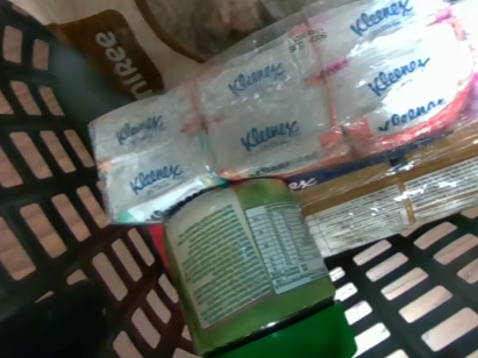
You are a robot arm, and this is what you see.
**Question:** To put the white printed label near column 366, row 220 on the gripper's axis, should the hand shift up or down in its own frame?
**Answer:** Down.

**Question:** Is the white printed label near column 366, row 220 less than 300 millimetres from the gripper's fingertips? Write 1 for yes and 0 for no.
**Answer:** 1

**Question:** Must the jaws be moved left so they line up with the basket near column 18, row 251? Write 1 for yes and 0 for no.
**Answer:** 1

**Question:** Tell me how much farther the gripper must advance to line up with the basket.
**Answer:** About 44 millimetres.

